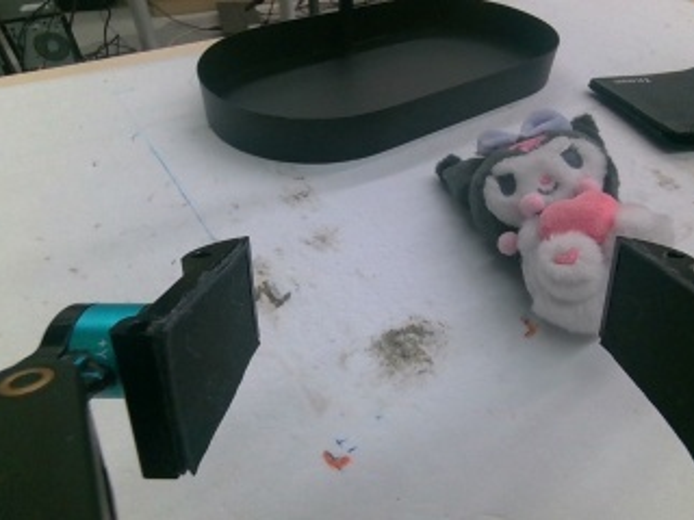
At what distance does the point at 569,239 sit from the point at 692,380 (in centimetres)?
9.9

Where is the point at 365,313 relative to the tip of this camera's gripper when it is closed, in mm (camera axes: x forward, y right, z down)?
(93, -11, 16)

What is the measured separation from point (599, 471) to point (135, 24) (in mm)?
1996

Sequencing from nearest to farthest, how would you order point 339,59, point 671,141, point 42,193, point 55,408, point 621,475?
point 55,408
point 621,475
point 42,193
point 671,141
point 339,59

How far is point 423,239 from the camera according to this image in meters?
0.239

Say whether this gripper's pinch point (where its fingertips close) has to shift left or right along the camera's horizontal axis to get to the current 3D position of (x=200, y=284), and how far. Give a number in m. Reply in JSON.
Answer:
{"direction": "left", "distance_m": 0.045}

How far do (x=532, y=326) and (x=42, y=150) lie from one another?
0.298m

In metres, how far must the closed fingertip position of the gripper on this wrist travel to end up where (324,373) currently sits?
0.086

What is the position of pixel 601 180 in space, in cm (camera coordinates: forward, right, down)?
(19.0, 10.8, -3.4)

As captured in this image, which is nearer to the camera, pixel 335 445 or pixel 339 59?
pixel 335 445

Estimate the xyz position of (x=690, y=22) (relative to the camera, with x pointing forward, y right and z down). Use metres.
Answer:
(0.495, 0.387, -0.268)

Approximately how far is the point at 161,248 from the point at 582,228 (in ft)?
0.621

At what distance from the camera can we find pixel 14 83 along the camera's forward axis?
0.367 metres

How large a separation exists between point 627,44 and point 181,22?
6.961 ft

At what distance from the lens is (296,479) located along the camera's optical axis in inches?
6.15

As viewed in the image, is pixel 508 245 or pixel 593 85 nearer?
pixel 508 245

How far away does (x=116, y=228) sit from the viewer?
0.810ft

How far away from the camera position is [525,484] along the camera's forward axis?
0.498 ft

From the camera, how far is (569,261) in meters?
0.160

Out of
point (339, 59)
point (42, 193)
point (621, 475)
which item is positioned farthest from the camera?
point (339, 59)

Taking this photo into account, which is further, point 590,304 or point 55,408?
point 590,304

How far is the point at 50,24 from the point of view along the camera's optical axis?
1.396 m

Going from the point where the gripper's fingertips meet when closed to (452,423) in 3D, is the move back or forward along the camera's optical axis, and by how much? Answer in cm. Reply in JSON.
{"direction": "forward", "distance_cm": 5.6}

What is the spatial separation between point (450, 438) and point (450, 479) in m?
0.014

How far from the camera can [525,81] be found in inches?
13.41

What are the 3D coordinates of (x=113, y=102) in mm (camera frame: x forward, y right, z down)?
(345, -163, -111)

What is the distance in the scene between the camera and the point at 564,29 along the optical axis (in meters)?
0.471
